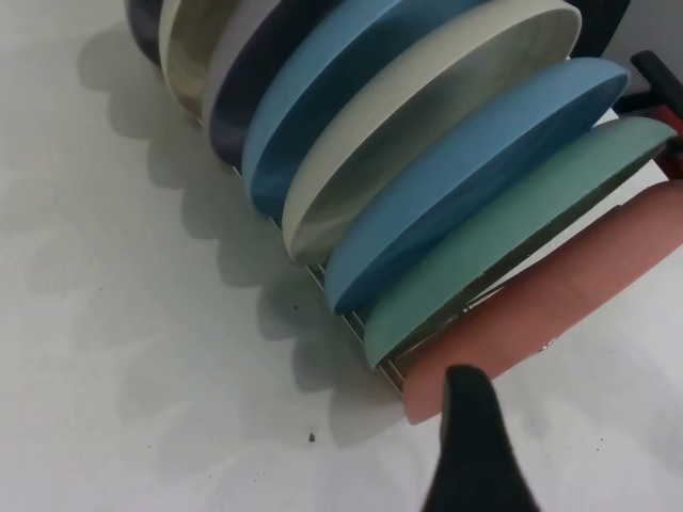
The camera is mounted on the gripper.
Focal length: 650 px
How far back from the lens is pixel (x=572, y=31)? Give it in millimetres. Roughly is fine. 348 mm.
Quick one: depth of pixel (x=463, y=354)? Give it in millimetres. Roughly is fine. 323 mm.
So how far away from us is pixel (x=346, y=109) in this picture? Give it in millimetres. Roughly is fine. 288 mm.
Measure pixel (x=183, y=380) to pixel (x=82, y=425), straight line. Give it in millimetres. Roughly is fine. 53 mm.
